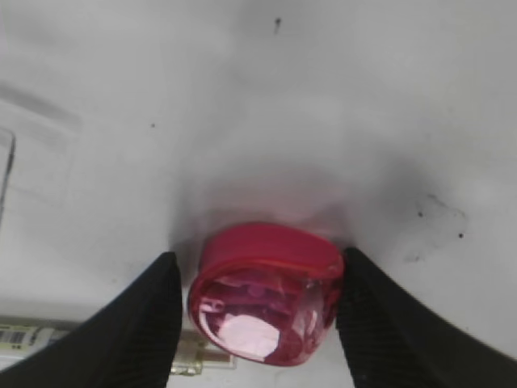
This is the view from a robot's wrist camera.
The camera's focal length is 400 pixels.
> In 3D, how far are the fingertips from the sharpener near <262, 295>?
about 1.7 centimeters
